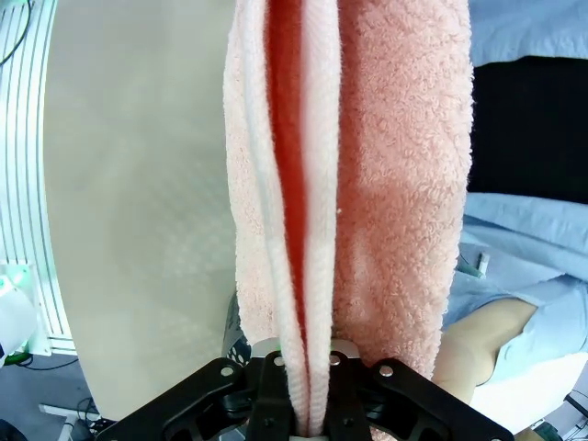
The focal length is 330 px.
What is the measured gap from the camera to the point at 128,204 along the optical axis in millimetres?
454

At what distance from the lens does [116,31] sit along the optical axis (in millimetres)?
383

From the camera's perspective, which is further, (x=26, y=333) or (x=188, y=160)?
(x=26, y=333)

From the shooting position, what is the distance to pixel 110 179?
0.439 metres

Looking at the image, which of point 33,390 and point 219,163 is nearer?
point 219,163

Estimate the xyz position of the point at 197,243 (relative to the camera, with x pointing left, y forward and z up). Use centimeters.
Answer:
(15.2, 49.3, -2.4)

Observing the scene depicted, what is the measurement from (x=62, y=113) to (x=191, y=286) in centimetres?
34.7

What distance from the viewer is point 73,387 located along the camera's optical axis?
1422 mm

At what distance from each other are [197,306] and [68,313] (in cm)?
24.2

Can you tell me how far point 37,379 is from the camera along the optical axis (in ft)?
4.474

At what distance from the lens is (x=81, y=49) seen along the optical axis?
1.232 ft

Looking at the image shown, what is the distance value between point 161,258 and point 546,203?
21.16 inches

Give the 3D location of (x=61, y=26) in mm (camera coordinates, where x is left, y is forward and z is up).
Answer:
(372, 354, 317)

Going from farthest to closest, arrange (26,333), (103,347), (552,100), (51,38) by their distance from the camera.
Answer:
(26,333)
(103,347)
(51,38)
(552,100)

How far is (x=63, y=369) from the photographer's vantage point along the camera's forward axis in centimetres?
139.0

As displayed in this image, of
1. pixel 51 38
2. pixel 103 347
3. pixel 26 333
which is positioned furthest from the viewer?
pixel 26 333

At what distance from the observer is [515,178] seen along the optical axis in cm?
34.8

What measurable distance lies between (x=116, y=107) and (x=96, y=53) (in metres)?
0.097

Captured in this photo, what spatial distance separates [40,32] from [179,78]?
41.1 centimetres

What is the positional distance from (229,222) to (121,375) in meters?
0.365

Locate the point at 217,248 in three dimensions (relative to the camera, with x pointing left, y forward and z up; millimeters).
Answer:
(123, 501, -33)

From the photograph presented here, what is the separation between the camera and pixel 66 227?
438 millimetres

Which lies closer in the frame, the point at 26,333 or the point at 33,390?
the point at 26,333
